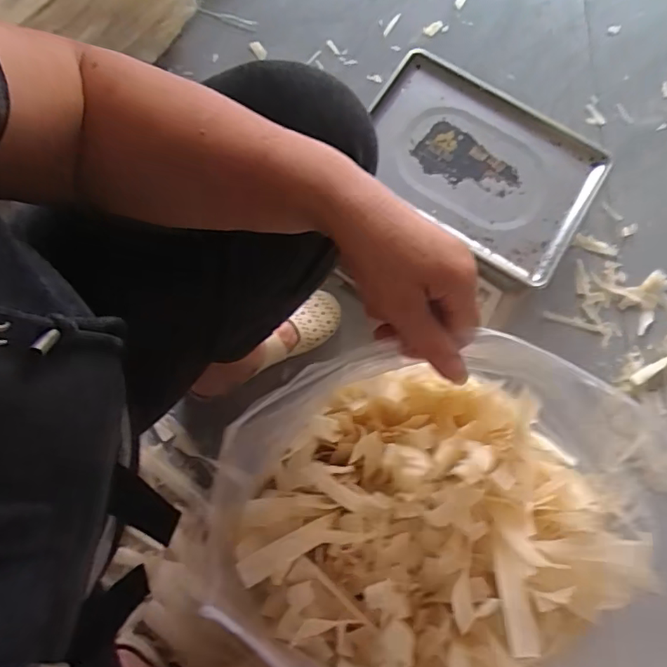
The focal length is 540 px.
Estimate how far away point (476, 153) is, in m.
0.76
